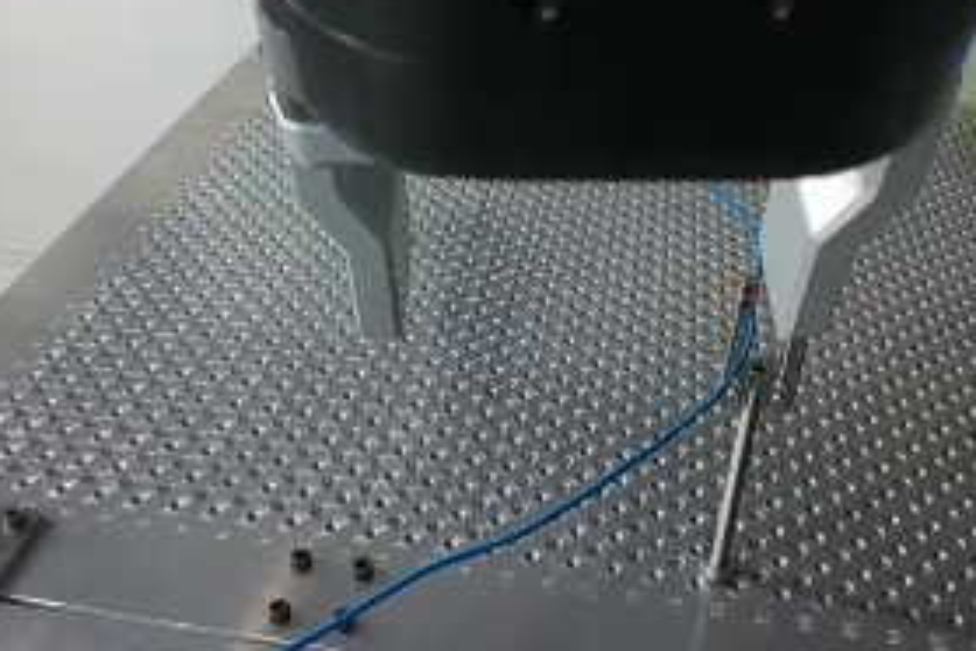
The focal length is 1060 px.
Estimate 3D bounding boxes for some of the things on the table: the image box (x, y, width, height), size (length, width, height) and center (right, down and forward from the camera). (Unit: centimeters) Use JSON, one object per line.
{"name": "silver metal rod", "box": [703, 382, 63, 202], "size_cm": [1.2, 1.0, 10.4], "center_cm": [11.3, 7.6, 49.1]}

